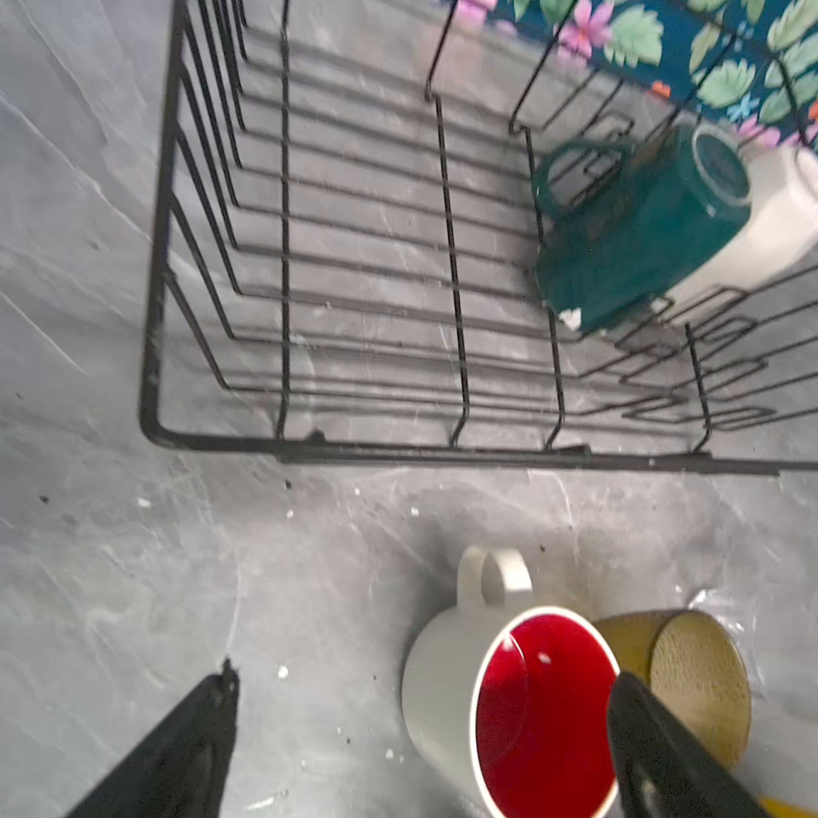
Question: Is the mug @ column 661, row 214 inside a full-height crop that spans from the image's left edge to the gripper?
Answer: no

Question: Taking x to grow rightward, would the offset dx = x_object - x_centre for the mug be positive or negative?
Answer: positive

